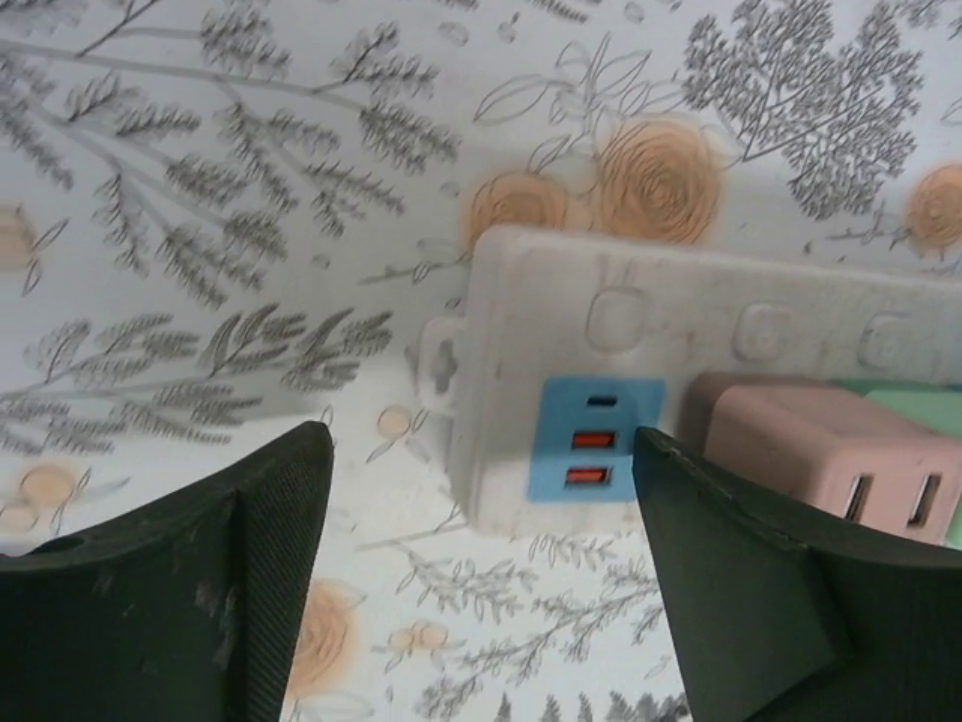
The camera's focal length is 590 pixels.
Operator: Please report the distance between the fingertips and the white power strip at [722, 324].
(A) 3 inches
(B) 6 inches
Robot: (A)
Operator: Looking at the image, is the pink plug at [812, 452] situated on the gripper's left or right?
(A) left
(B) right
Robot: (B)
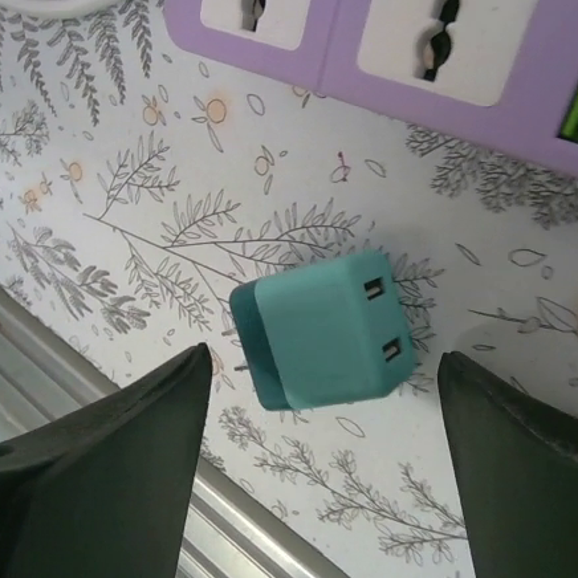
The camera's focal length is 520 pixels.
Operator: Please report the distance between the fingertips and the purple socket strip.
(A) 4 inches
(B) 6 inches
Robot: (A)
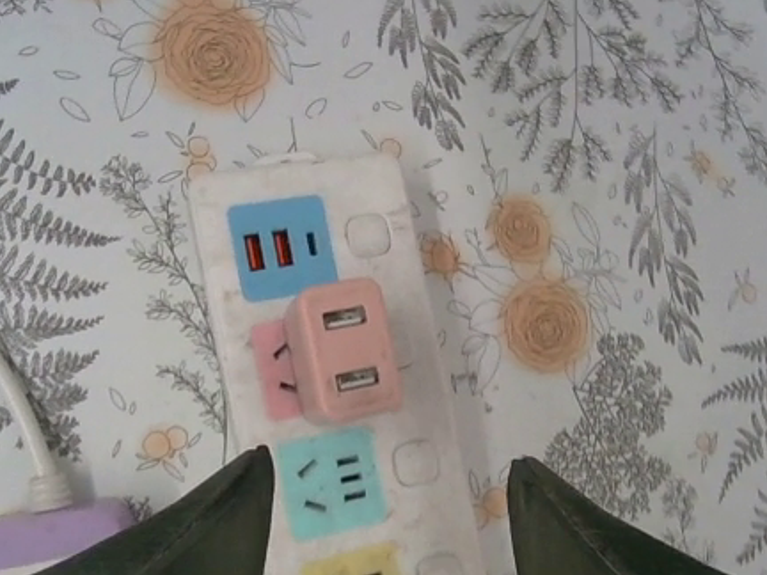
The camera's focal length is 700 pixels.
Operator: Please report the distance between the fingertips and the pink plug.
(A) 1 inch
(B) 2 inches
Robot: (B)
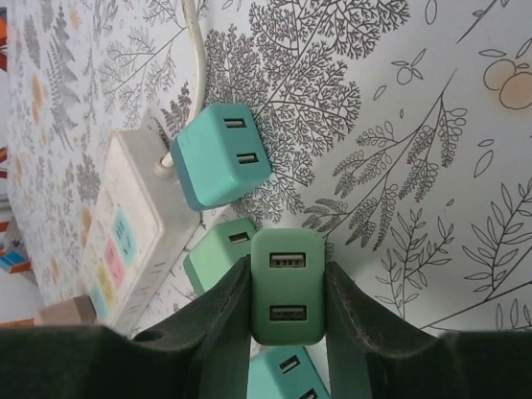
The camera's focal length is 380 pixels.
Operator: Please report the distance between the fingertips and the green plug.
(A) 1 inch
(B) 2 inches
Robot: (A)
